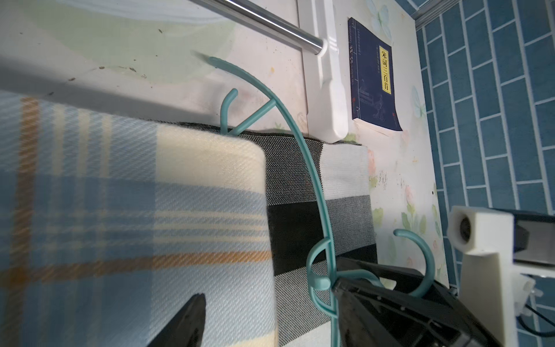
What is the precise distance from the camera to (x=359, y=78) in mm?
353

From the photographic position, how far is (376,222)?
355mm

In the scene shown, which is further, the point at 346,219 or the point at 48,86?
the point at 346,219

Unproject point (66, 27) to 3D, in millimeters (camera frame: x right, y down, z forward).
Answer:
(-153, -111, 145)

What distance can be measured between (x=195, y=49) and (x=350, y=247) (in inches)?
12.26

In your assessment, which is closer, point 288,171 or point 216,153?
point 216,153

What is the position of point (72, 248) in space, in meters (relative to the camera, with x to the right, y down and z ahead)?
(-0.107, 0.031, 0.104)

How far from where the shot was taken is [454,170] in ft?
1.76

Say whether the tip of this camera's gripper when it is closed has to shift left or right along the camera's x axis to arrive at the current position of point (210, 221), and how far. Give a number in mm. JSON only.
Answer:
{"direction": "left", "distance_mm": 42}

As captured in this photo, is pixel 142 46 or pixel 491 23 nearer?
pixel 142 46

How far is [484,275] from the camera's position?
13.0 cm

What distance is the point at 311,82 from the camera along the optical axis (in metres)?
0.27

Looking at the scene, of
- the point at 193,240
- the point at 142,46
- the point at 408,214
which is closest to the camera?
the point at 193,240

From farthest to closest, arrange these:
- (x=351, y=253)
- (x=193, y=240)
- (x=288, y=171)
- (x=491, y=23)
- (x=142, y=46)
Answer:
1. (x=491, y=23)
2. (x=351, y=253)
3. (x=288, y=171)
4. (x=142, y=46)
5. (x=193, y=240)

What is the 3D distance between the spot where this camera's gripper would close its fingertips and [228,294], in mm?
52

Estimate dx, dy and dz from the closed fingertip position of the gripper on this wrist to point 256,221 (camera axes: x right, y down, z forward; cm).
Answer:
(-1.2, -2.5, 5.6)

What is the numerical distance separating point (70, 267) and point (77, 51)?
149 millimetres

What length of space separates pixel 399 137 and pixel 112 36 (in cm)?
50.6

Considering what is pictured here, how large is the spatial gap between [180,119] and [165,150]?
2.70 inches

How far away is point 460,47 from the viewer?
52.2cm

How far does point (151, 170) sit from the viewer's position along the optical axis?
0.12 metres

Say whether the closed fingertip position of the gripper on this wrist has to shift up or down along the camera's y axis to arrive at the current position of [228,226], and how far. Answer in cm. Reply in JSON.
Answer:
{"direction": "up", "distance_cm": 2.3}

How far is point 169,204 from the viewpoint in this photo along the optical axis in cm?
12.5

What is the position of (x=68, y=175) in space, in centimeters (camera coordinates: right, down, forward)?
(-11.0, -0.6, 10.5)

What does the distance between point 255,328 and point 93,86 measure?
0.21m

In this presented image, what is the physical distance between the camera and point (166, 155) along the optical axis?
128mm

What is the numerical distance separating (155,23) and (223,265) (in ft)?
0.69
